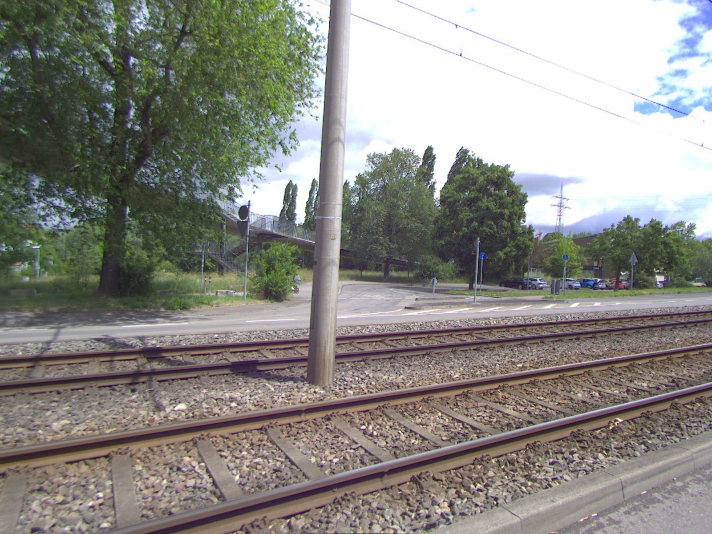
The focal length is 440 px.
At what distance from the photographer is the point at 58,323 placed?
10.1m

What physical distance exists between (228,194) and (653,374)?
1455 centimetres

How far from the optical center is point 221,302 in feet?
54.9

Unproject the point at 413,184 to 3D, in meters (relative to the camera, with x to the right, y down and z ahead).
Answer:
(6.32, -8.66, 47.67)

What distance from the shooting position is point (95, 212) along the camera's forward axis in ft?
42.4

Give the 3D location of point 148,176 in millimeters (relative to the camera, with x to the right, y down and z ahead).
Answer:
(-7527, -3166, 16069)

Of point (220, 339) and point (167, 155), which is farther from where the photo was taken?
point (167, 155)

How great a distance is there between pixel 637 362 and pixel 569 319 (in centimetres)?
541

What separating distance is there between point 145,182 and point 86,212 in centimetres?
310

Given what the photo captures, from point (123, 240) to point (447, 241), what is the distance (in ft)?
88.3

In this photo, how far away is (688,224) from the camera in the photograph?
78609mm

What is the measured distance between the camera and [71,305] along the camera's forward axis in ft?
44.0

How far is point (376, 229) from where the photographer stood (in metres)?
48.0

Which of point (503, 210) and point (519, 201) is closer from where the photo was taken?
point (503, 210)

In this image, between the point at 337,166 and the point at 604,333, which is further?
the point at 604,333

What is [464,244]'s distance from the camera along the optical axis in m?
35.9

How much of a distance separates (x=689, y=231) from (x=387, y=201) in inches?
2586

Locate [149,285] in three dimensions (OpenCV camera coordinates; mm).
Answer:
(-7839, 656, 16788)

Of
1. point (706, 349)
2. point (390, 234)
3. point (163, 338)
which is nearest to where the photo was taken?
point (163, 338)

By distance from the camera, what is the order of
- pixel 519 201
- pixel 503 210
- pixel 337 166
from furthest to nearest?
pixel 519 201 > pixel 503 210 > pixel 337 166

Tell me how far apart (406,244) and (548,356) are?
43.7 meters

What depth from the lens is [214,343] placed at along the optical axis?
7.59 m

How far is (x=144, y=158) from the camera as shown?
15491 mm
